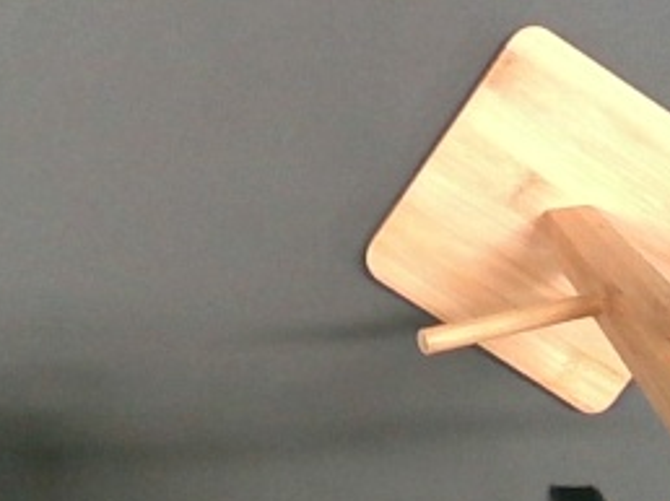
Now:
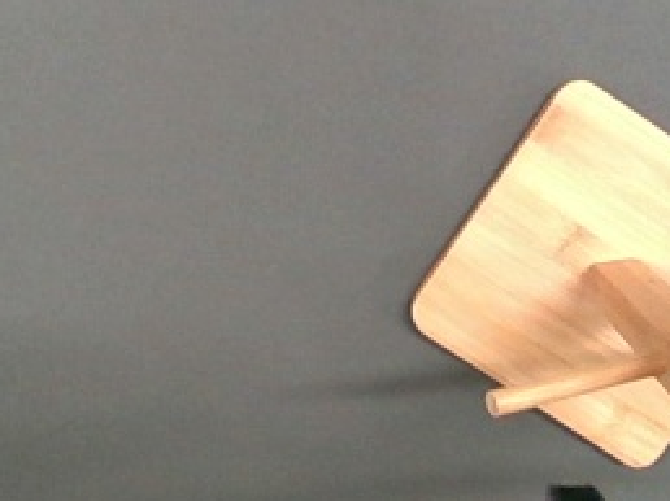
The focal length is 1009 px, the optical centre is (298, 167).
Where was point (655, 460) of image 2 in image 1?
[609, 406]
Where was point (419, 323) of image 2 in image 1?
[373, 268]
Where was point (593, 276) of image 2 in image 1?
[546, 222]
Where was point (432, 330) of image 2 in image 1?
[386, 276]
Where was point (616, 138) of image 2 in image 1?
[570, 84]
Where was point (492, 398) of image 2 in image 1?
[423, 335]
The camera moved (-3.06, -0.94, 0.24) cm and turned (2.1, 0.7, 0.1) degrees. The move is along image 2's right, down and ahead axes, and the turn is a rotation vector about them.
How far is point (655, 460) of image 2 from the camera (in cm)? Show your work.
Same point in image 1: (609, 406)
Lens distortion: small
With the camera's turn undone = (609, 406) rotated by (-2.1, -0.7, -0.1) degrees = (599, 444)
Shift in x = 599 - 655 = -56 px
Pixels from centre = 599 - 298 = 301 px
Depth = (focal length * move right - pixels from centre * move ahead) / shift = (1009 * (-3.06) - 301 * 0.24) / (-56) = (-3087.54 - 72.24) / (-56) = -3159.78 / (-56) = 56.4 cm
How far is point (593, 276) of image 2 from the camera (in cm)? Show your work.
Same point in image 1: (546, 222)
Lens distortion: small
With the camera's turn undone = (546, 222) rotated by (-2.1, -0.7, -0.1) degrees = (534, 259)
Shift in x = 534 - 593 = -59 px
Pixels from centre = 534 - 298 = 236 px
Depth = (focal length * move right - pixels from centre * move ahead) / shift = (1009 * (-3.06) - 236 * 0.24) / (-59) = (-3087.54 - 56.64) / (-59) = -3144.18 / (-59) = 53.3 cm
